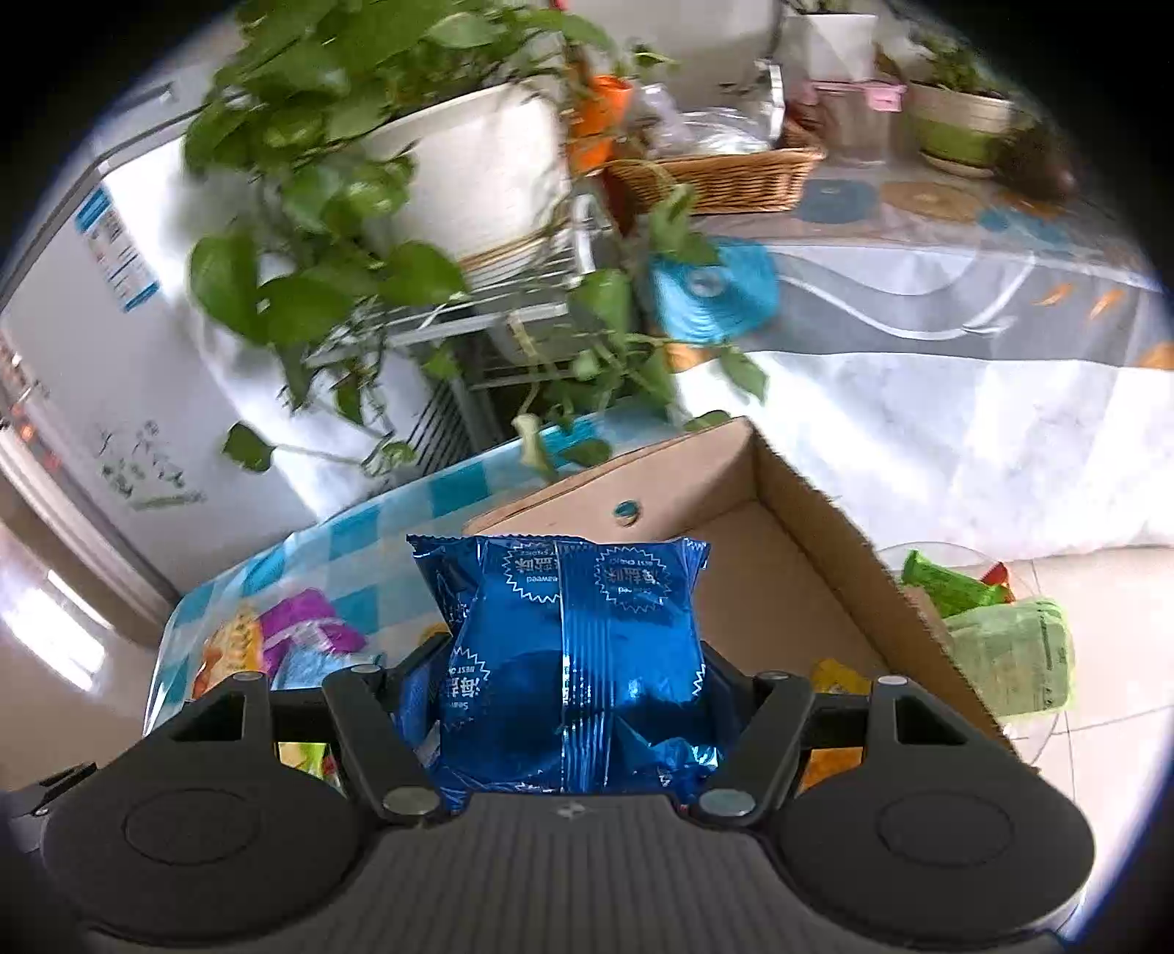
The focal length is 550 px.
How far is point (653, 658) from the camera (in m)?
0.11
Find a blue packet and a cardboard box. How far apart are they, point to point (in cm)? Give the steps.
Blue packet: pixel (572, 684), depth ≈ 11.0 cm
Cardboard box: pixel (792, 588), depth ≈ 31.0 cm
Difference in the image plane ≈ 13.5 cm
Depth difference = 31.0 - 11.0 = 20.0 cm
Total distance = √(difference in the image plane² + depth difference²) = √(13.5² + 20.0²) = 24.1 cm
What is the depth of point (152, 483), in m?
0.53
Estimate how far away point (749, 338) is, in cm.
42.7
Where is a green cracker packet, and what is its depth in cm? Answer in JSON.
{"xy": [952, 591], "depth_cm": 42.5}
